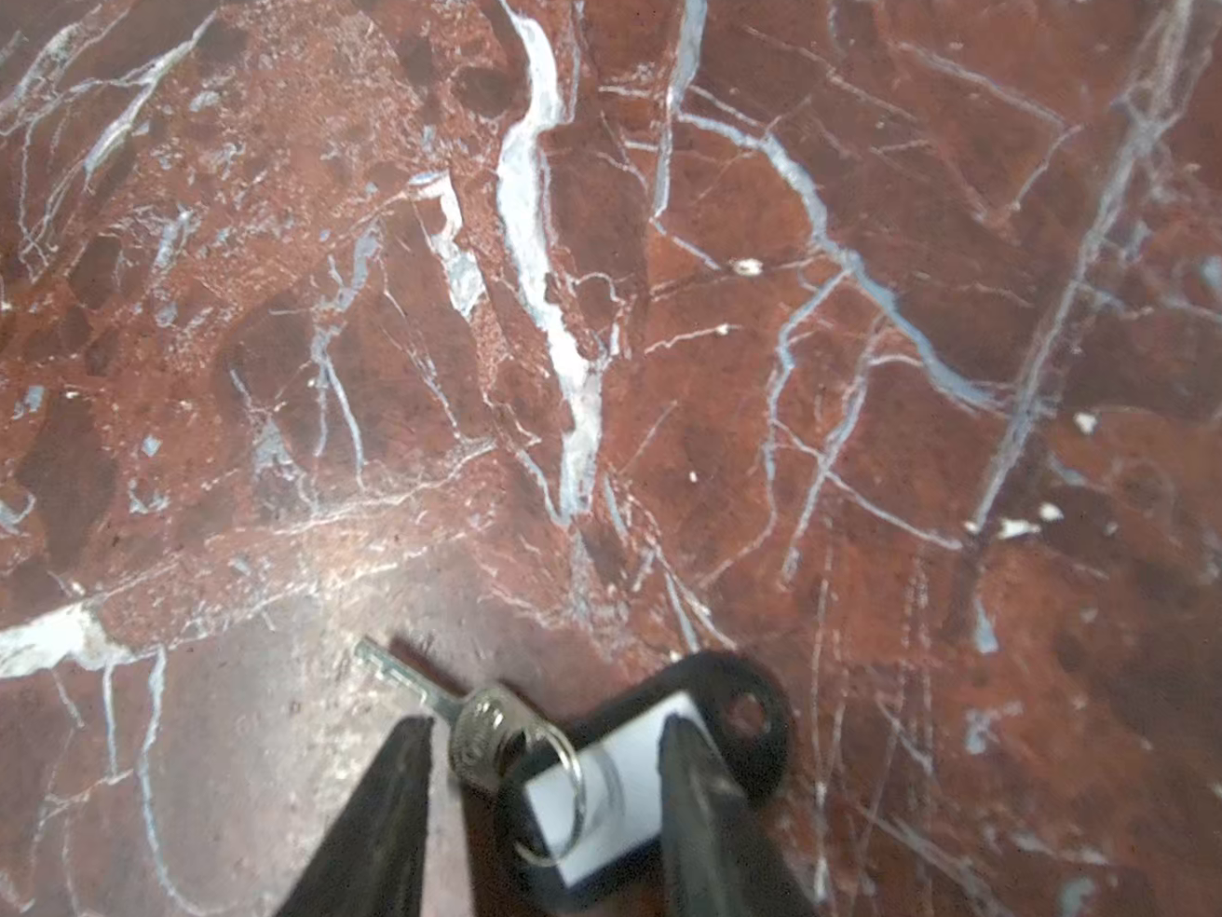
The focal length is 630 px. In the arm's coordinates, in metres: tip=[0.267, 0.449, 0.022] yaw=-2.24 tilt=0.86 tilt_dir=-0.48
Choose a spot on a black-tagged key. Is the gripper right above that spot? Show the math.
Black-tagged key: pixel (486, 729)
Spot straight below the gripper: (541, 738)
Error right in the image ≈ -0.010 m
Error up in the image ≈ 0.001 m
Image right, in the arm's axes = (cos(yaw), sin(yaw)) = (cos(-2.24), sin(-2.24)) = (-0.620, -0.784)
Image up, in the arm's axes = (-sin(yaw), cos(yaw)) = (0.784, -0.620)
Move = error right × image right + error up × image up = -0.010 × (-0.620, -0.784) + 0.001 × (0.784, -0.620) = (0.007, 0.007) m
Target = tip + move = (0.267, 0.449) + (0.007, 0.007) = (0.274, 0.456) m
Distance to move = √(0.007² + 0.007²) = 0.010 m
Lined up (within 0.02 m)? 0.010 < 0.02, so yes
